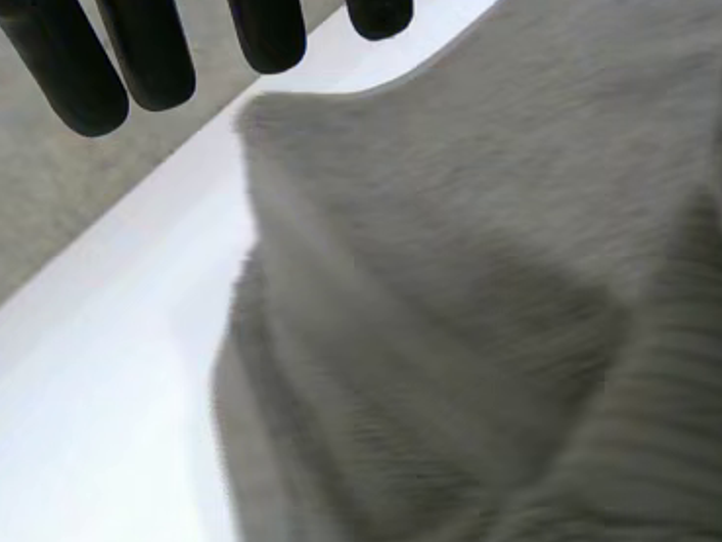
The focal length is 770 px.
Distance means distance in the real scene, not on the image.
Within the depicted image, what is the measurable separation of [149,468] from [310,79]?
1.106 feet

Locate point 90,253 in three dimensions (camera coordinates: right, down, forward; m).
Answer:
(-0.201, -0.013, 0.570)

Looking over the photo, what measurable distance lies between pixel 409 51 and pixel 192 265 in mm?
184

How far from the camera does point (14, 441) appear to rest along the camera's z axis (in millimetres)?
398

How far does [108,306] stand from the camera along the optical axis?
453 mm

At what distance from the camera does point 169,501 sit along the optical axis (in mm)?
270

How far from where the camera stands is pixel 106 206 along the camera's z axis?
636 millimetres

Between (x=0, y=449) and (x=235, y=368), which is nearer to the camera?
(x=235, y=368)

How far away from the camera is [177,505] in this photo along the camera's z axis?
0.874 feet

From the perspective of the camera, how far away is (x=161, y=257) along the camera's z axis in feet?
1.504

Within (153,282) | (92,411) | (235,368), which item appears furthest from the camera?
(153,282)

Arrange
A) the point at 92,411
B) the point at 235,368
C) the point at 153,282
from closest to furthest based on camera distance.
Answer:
the point at 235,368 < the point at 92,411 < the point at 153,282

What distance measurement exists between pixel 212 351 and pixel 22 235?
1.210 ft

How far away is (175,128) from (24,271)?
6.75 inches

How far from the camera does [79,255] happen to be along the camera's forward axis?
23.13 inches

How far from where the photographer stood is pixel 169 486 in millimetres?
277

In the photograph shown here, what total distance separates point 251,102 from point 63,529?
1.200 ft

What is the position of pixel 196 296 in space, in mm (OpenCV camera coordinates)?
(-82, 12, 382)

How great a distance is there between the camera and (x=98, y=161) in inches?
24.61

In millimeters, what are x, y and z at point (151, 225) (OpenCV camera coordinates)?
(-142, -31, 519)

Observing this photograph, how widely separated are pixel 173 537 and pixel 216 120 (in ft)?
1.422
